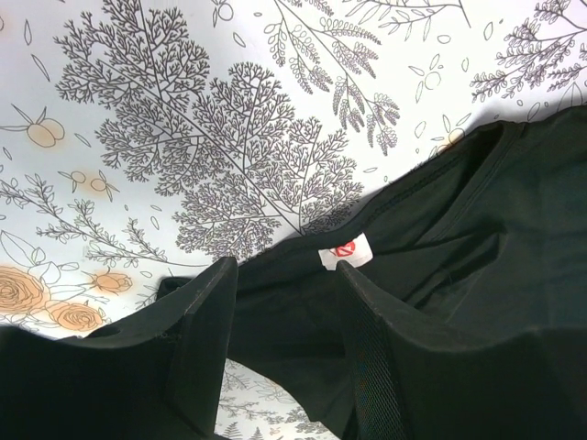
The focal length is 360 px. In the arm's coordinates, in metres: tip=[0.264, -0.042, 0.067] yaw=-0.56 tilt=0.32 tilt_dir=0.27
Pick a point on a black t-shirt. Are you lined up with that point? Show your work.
Black t-shirt: pixel (502, 197)
Where the gripper would land: (262, 198)
Offset right in the image ≈ 0.146 m
Offset up in the image ≈ -0.015 m
Image right, in the arm's axes = (cos(yaw), sin(yaw)) = (cos(-0.56), sin(-0.56)) = (0.847, -0.531)
Image up, in the arm's axes = (-sin(yaw), cos(yaw)) = (0.531, 0.847)
Move = offset right · image right + offset up · image up = 0.146 · (0.847, -0.531) + (-0.015) · (0.531, 0.847) = (0.116, -0.090) m
New position = tip + move = (0.264, -0.042) + (0.116, -0.090) = (0.380, -0.132) m
Distance to move = √(0.116² + (-0.090)²) = 0.147 m
Lined up (within 0.02 m)? 0.147 ≥ 0.02, so no
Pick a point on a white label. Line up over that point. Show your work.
White label: pixel (355, 252)
Where the gripper would land: (262, 198)
Offset right in the image ≈ 0.053 m
Offset up in the image ≈ -0.042 m
Image right, in the arm's axes = (cos(yaw), sin(yaw)) = (cos(-0.56), sin(-0.56)) = (0.847, -0.531)
Image up, in the arm's axes = (-sin(yaw), cos(yaw)) = (0.531, 0.847)
Move = offset right · image right + offset up · image up = 0.053 · (0.847, -0.531) + (-0.042) · (0.531, 0.847) = (0.023, -0.064) m
New position = tip + move = (0.264, -0.042) + (0.023, -0.064) = (0.287, -0.106) m
Distance to move = √(0.023² + (-0.064)²) = 0.068 m
Lined up already (within 0.02 m)? 0.068 ≥ 0.02, so no
